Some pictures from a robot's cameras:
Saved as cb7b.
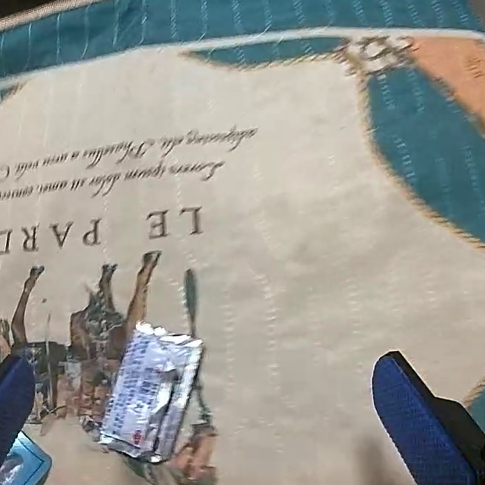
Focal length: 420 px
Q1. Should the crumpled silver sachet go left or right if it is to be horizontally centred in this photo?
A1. right

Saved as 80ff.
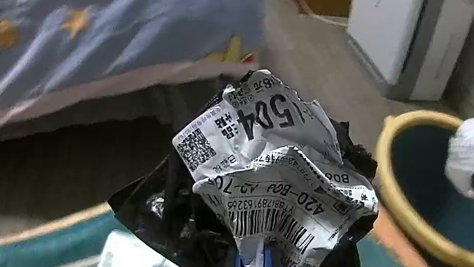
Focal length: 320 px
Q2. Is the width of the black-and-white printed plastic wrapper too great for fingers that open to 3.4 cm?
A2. yes

